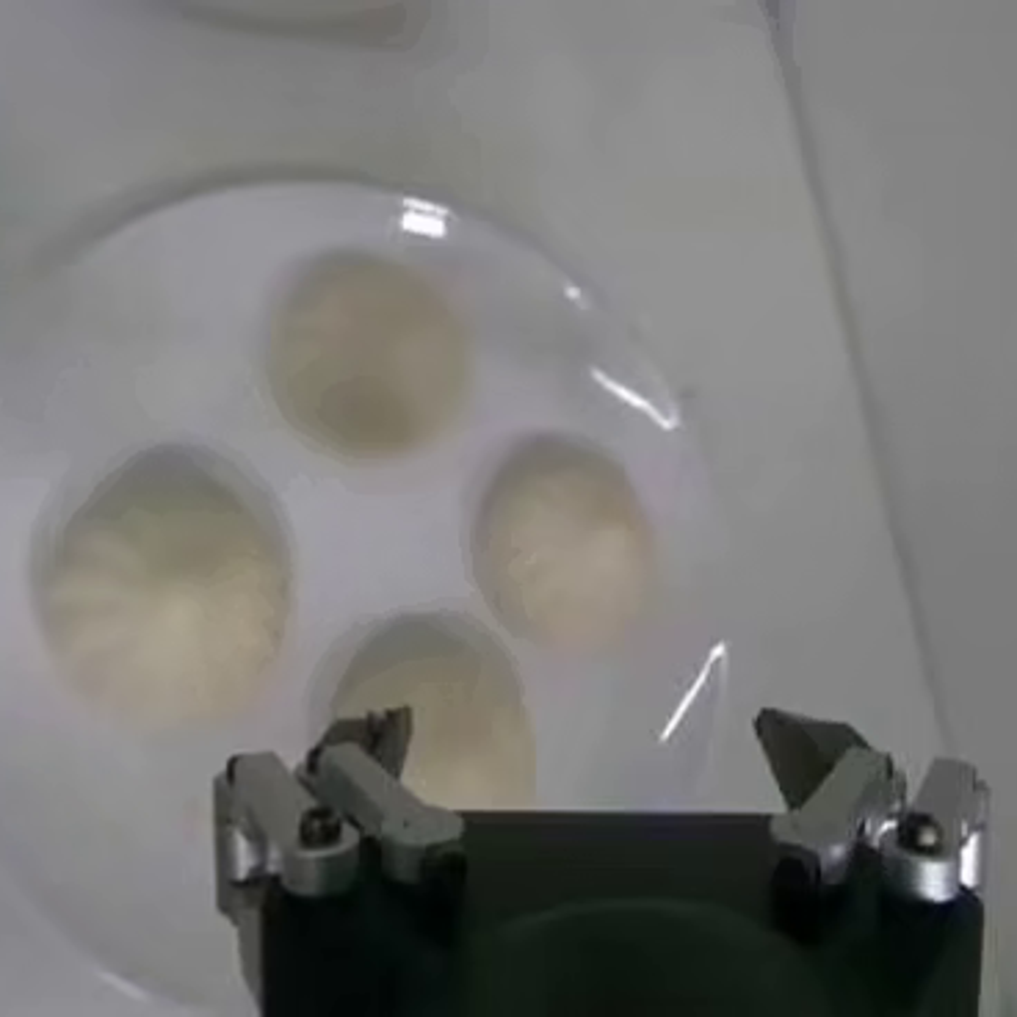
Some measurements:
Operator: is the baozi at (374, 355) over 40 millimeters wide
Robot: yes
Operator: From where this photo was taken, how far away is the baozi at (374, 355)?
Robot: roughly 14.5 inches
